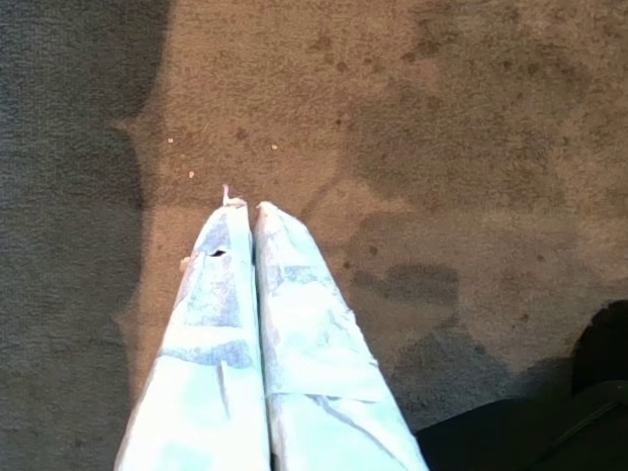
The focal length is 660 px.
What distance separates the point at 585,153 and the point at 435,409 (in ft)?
0.776

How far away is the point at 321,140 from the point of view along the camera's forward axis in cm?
51.0

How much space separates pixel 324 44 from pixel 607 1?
200 millimetres

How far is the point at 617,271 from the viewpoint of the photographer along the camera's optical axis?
1.883 feet

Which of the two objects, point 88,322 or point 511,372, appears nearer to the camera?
point 88,322

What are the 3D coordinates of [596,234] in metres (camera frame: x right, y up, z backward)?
(0.215, -0.001, -0.563)

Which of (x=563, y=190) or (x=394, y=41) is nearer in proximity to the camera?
(x=394, y=41)

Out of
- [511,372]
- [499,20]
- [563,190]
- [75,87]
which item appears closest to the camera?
[75,87]

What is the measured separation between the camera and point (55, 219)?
1.617ft

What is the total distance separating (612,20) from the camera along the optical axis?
52.0 cm

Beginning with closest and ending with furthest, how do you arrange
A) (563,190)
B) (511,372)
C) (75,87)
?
(75,87)
(563,190)
(511,372)

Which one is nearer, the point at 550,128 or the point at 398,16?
the point at 398,16

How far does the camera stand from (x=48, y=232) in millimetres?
495

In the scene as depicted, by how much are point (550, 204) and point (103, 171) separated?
34.6cm

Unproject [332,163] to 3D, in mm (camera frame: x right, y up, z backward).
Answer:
(12, 55, -517)

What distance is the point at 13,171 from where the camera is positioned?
0.478 metres

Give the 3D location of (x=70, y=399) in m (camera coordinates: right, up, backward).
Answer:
(-0.208, -0.141, -0.533)

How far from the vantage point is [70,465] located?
0.549m

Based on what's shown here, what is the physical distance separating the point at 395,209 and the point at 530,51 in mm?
147

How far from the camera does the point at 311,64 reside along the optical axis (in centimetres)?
49.5

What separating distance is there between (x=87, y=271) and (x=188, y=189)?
0.106 m

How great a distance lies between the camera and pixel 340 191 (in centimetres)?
52.3

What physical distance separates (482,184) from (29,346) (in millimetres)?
386
